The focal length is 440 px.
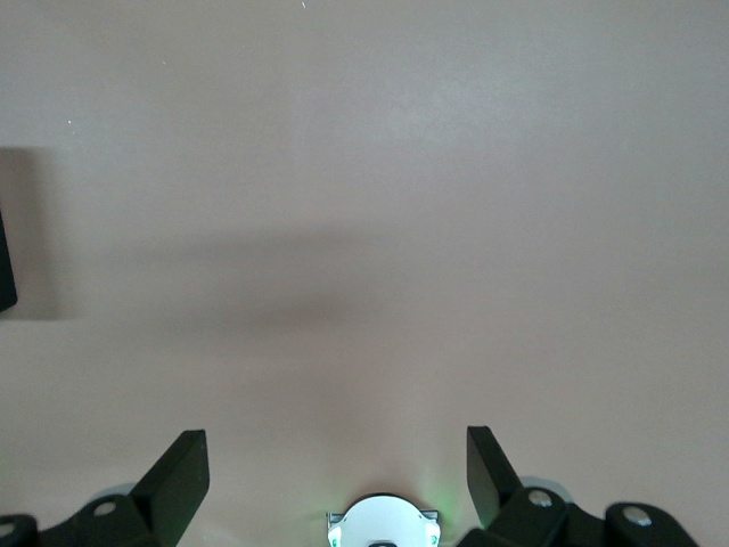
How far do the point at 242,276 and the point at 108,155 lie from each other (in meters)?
0.25

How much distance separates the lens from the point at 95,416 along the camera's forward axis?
0.72 m

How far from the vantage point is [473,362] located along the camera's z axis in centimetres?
67.6

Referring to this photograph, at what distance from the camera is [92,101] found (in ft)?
1.95

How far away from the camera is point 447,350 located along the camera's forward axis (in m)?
0.67

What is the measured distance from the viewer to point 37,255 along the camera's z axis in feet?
2.14

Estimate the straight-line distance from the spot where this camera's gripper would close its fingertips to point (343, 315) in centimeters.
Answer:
49.9

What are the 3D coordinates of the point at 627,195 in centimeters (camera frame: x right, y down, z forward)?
(35.8, -11.0, 60.4)

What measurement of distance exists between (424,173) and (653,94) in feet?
1.02

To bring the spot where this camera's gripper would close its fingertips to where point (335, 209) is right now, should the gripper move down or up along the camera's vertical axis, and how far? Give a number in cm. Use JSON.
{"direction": "up", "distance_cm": 15.3}

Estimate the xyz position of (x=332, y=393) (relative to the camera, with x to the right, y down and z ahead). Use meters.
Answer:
(-0.056, 0.187, 0.697)

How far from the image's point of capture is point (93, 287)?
66.3 centimetres

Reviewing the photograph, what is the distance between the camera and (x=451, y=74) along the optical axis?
57.1 cm

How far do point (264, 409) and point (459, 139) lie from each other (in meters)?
0.51

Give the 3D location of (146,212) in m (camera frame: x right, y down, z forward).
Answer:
(-0.318, -0.090, 0.631)

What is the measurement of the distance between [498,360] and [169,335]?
1.669 ft

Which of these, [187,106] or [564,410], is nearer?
[187,106]

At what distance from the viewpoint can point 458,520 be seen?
754 millimetres

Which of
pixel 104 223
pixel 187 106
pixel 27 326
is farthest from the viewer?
pixel 27 326

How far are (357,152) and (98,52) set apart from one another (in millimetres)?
365

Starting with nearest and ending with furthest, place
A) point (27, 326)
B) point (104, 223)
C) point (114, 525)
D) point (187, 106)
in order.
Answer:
point (114, 525) < point (187, 106) < point (104, 223) < point (27, 326)

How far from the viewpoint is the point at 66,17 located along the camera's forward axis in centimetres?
56.7

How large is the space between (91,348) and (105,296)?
9.3cm

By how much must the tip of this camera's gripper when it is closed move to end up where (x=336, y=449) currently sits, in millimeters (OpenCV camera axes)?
(-40, 227, 561)

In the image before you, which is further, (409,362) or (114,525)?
(409,362)

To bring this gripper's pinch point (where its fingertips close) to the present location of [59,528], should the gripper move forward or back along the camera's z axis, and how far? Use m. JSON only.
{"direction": "back", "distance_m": 0.056}
